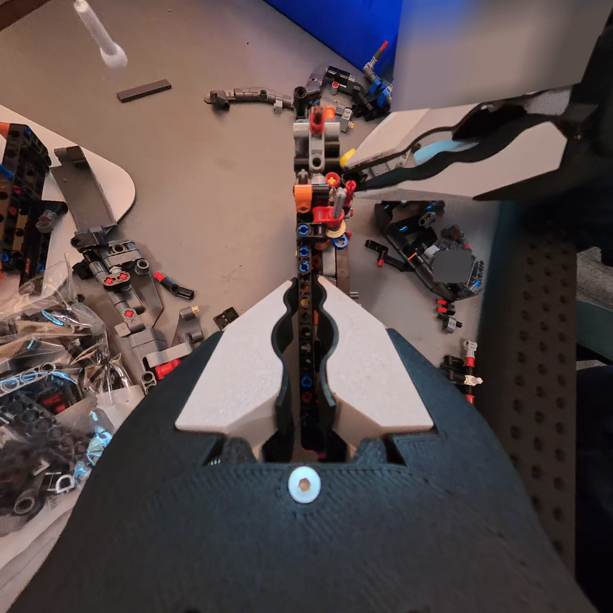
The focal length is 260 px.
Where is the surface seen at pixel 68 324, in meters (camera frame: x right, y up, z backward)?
(-0.142, -0.011, -0.154)

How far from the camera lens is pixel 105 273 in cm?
17.2

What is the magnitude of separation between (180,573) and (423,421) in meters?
0.06

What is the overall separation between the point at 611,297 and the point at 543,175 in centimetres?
202.6

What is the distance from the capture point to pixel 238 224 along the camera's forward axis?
224mm

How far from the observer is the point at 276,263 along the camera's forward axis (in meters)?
0.22

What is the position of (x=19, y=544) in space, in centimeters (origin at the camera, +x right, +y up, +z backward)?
(-14.0, -11.6, -12.6)

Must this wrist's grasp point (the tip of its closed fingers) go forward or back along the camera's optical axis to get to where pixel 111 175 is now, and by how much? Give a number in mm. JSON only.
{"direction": "forward", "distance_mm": 54}

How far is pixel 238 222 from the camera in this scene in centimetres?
22.5

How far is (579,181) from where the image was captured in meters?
0.14

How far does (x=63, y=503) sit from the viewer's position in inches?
5.33

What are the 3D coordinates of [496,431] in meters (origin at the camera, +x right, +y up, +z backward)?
(0.152, -0.100, -0.205)

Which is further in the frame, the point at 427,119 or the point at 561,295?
the point at 561,295

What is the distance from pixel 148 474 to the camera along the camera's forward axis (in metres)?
0.05

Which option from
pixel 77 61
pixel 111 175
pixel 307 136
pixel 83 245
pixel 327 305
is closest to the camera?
pixel 327 305

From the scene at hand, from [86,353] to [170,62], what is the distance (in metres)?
0.29

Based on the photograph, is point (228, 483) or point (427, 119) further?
point (427, 119)

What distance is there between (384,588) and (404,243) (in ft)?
0.81

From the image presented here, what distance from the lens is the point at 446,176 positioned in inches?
5.11

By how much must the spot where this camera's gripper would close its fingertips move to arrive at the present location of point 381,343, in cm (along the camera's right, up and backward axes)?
(2.5, -2.8, 6.3)

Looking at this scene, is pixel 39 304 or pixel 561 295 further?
pixel 561 295

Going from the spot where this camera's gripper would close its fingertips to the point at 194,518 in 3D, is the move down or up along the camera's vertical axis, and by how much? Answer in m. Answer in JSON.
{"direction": "down", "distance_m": 0.052}

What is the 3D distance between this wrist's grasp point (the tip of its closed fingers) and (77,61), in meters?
0.30

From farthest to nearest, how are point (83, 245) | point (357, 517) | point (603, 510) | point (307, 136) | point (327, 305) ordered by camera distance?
point (603, 510)
point (83, 245)
point (307, 136)
point (327, 305)
point (357, 517)

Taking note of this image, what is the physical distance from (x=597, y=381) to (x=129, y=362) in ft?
1.65

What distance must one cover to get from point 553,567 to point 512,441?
0.697 ft

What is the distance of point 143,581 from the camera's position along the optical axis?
3.8cm
